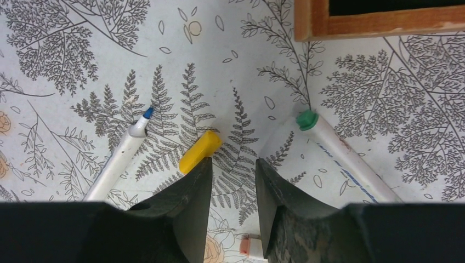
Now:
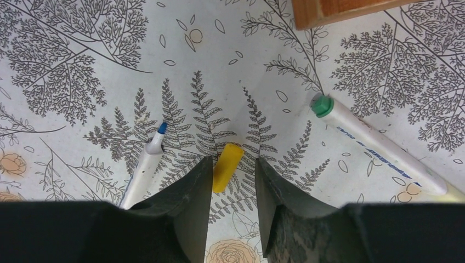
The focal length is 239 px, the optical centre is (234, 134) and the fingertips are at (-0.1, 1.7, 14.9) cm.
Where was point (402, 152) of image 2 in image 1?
[376, 178]
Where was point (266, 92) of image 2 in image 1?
[254, 96]
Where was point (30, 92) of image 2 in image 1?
[24, 54]
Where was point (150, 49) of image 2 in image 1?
[148, 33]
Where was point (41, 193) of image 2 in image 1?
[22, 154]
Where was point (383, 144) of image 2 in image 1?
[359, 168]
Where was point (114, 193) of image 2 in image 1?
[93, 167]
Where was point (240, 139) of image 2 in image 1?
[223, 138]
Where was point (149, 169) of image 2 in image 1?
[130, 150]
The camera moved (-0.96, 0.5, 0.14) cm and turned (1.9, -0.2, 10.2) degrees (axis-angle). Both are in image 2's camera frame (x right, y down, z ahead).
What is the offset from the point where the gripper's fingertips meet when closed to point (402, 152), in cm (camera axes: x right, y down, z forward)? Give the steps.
In image 1: (376, 178)
Lens distortion: small
Corrected for the turn = (376, 178) rotated by (-1.9, 0.2, -10.2) degrees = (384, 160)
Shift in x = 384 - 402 = -18 px
Pixels from centre = 384 - 234 = 150 px
Depth = (focal length * move right - pixels from centre * move ahead) / shift = (239 * (-0.96) - 150 * 0.14) / (-18) = (-229.44 - 21) / (-18) = -250.44 / (-18) = 13.9 cm
Right of the camera = (x - centre x) * depth / focal length = (402 - 234) * 13.9 / 239 = 9.8 cm
Down from the camera = (y - centre y) * depth / focal length = (152 - 134) * 13.9 / 239 = 1.0 cm
From the fingertips = (right, down, depth) - fingertips = (9.8, 1.0, 13.9) - (-0.1, 1.7, 14.9) = (9.9, -0.7, -1.0) cm
Would the fingertips close on that exact spot? no
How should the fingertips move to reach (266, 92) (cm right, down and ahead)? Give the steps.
In image 1: (254, 96)
Lens distortion: small
Corrected for the turn = (254, 96) rotated by (-1.9, 0.2, -10.2) degrees = (248, 101)
Shift in x = 248 - 266 = -18 px
Pixels from centre = 248 - 234 = 14 px
Depth = (focal length * move right - pixels from centre * move ahead) / shift = (239 * (-0.96) - 14 * 0.14) / (-18) = (-229.44 - 1.96) / (-18) = -231.4 / (-18) = 12.9 cm
Right of the camera = (x - centre x) * depth / focal length = (266 - 234) * 12.9 / 239 = 1.7 cm
Down from the camera = (y - centre y) * depth / focal length = (92 - 134) * 12.9 / 239 = -2.3 cm
From the fingertips = (right, down, depth) - fingertips = (1.7, -2.3, 12.9) - (-0.1, 1.7, 14.9) = (1.8, -4.0, -2.0) cm
Would the fingertips close on that exact spot? no
